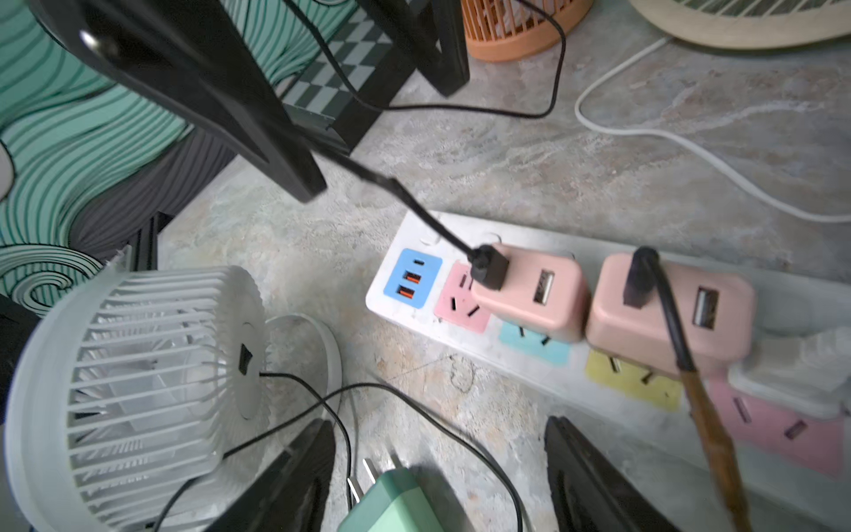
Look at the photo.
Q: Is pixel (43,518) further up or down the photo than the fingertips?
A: down
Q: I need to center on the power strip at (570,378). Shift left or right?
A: right
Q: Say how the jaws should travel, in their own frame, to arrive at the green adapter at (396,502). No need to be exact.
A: left: 2 cm, down: 9 cm, forward: 3 cm
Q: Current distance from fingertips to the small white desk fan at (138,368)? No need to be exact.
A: 15 cm
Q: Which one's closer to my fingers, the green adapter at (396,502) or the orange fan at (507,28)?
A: the green adapter
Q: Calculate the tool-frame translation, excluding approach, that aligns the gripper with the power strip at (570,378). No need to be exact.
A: right: 6 cm, down: 2 cm
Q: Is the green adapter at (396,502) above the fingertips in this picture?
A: no
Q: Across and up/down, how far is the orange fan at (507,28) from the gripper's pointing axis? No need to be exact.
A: right: 7 cm, up: 15 cm
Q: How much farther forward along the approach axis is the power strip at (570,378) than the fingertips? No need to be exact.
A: 4 cm
